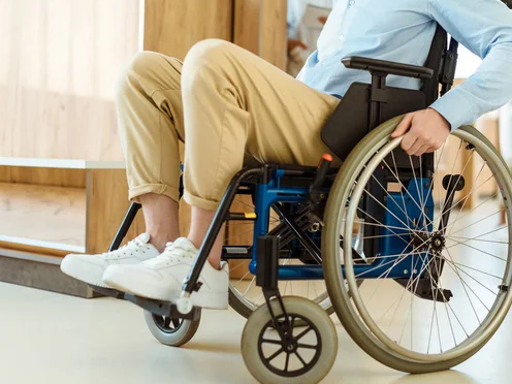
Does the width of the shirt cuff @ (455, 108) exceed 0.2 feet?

Yes

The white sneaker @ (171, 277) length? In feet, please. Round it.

1

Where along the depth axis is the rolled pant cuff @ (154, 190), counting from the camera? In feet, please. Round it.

9

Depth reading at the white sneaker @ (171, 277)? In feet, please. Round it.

9

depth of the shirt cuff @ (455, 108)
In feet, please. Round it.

9

